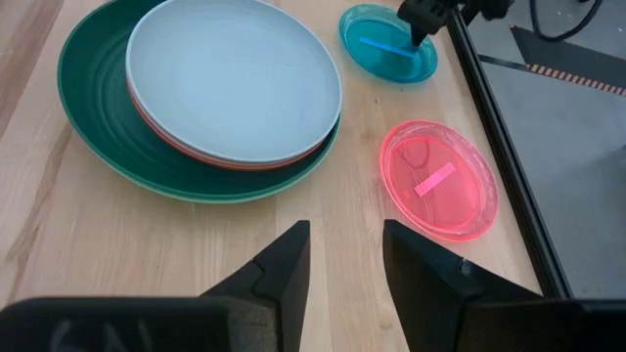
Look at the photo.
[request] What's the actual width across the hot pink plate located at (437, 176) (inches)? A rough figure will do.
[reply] The hot pink plate located at (437, 176): about 6 inches.
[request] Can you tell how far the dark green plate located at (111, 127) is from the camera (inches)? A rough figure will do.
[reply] Approximately 10 inches.
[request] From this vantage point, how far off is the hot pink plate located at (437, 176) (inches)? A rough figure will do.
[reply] Approximately 15 inches.
